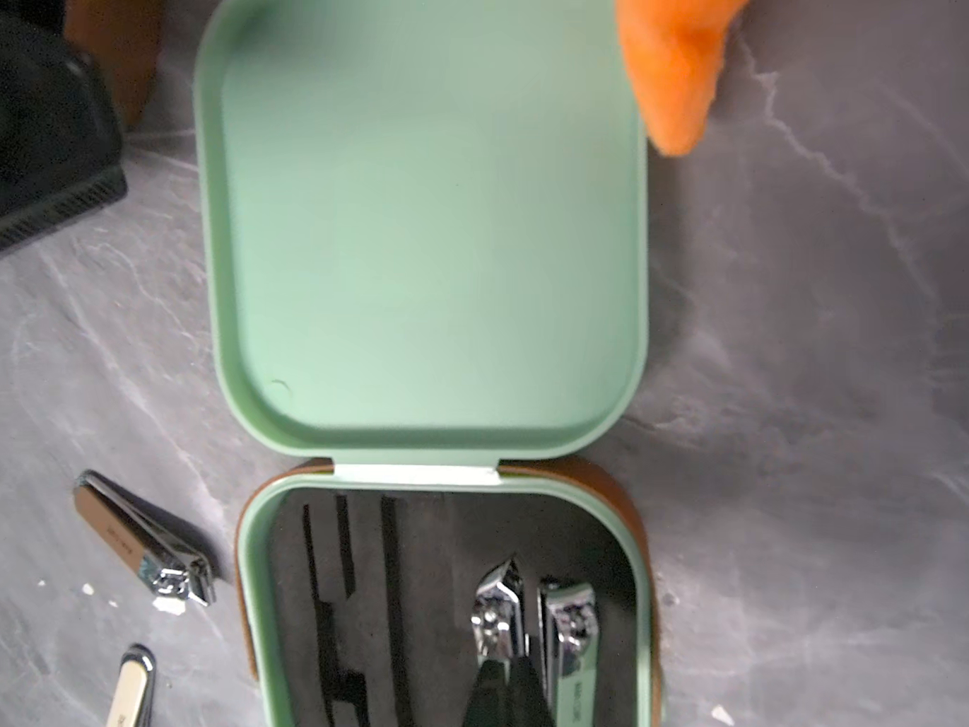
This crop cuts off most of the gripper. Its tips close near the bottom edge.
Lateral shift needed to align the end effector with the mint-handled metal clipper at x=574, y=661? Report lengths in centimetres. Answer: Just about 2.2 cm to the right.
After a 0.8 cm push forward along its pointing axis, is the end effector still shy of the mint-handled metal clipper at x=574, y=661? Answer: yes
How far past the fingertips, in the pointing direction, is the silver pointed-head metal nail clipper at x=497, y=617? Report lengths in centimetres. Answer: Around 2.4 cm to go.
